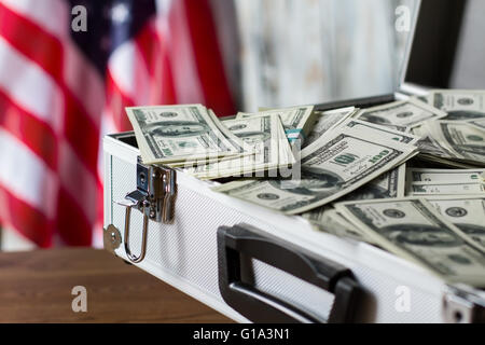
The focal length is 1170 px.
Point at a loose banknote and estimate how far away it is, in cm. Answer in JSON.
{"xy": [324, 173], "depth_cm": 80.6}
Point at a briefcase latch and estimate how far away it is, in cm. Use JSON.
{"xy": [150, 202], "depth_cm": 82.9}
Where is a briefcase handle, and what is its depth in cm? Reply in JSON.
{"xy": [288, 264], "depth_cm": 72.6}
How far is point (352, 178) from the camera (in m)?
0.799
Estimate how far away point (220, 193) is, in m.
0.773
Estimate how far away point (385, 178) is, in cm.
80.8
